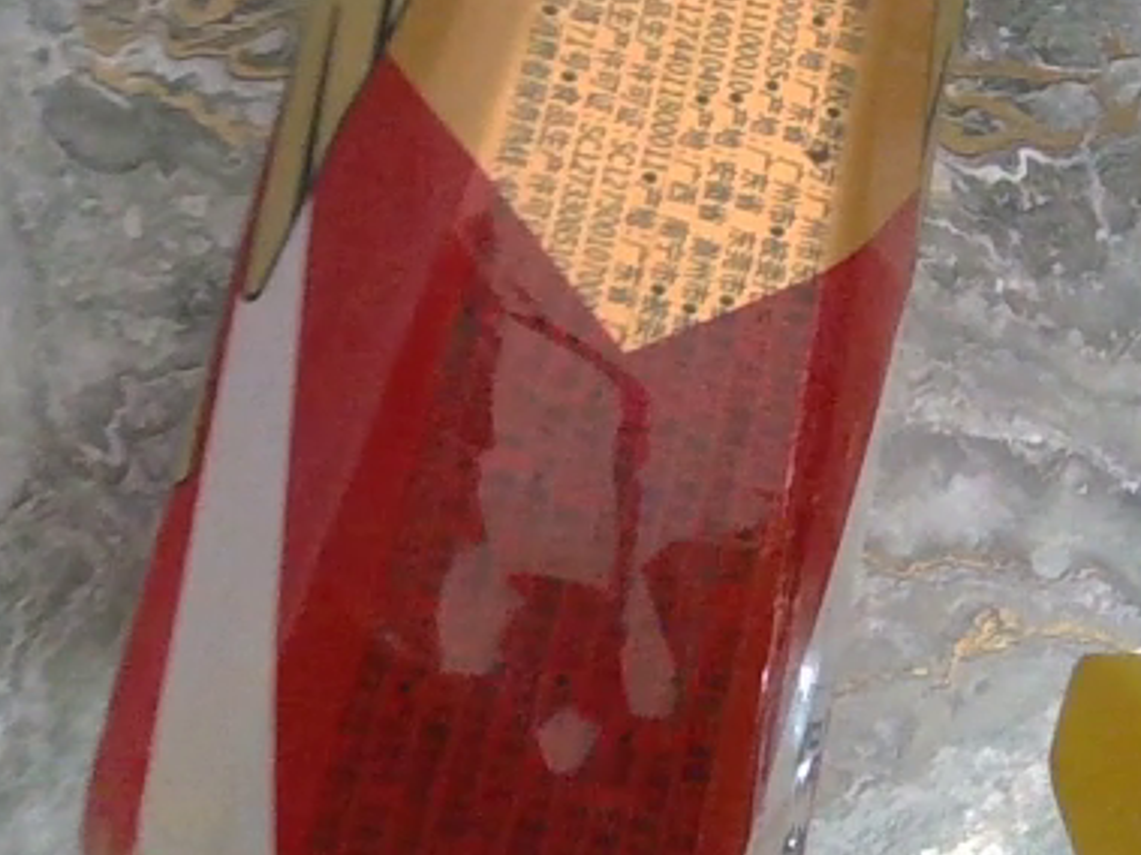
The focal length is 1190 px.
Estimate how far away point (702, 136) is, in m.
0.099
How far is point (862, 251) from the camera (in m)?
0.103
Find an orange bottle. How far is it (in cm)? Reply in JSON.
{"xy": [465, 727], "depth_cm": 9.4}
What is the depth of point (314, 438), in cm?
9.9
